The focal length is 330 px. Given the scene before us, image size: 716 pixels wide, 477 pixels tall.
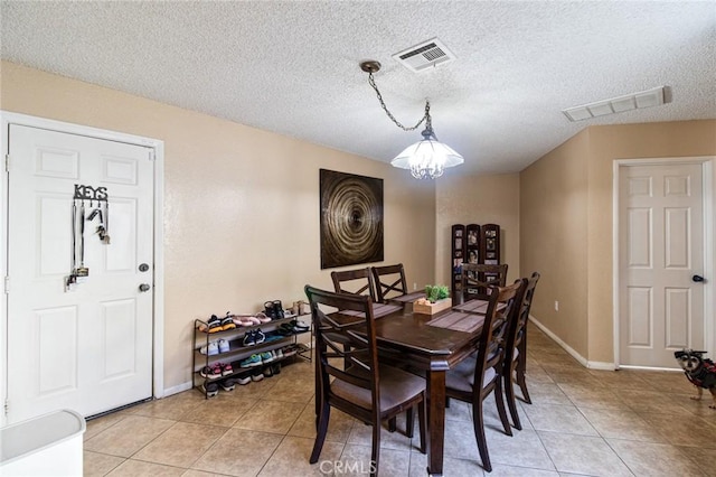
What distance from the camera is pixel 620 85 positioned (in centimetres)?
234

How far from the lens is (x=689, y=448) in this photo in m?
1.97

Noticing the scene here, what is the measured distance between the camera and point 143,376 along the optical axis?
2584 mm

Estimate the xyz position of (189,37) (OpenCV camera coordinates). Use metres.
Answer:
(-0.93, -1.11, 1.80)

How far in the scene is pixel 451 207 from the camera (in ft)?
19.6

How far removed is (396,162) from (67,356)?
2.71 meters

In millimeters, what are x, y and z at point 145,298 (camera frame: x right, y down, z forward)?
(-1694, 478, 2604)

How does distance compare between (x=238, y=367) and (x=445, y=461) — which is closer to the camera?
(x=445, y=461)

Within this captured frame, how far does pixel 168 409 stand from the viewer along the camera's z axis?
248 cm

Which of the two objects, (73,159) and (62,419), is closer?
(62,419)

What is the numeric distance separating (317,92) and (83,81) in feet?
5.31

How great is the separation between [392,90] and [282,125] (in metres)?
1.28

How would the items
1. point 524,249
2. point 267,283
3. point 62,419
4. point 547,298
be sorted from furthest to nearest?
point 524,249, point 547,298, point 267,283, point 62,419

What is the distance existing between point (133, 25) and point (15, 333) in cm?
200

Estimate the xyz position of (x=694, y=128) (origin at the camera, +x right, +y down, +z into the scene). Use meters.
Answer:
(3.12, -1.02, 3.03)

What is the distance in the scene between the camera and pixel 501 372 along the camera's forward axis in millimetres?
2146

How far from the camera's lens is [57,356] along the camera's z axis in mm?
2203

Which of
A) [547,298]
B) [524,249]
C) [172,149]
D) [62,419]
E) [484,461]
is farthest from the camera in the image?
[524,249]

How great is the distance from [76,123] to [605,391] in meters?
4.54

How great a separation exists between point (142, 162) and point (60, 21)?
1.05 m

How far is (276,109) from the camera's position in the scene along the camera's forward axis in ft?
9.19

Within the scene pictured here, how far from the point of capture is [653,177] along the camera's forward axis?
3148mm
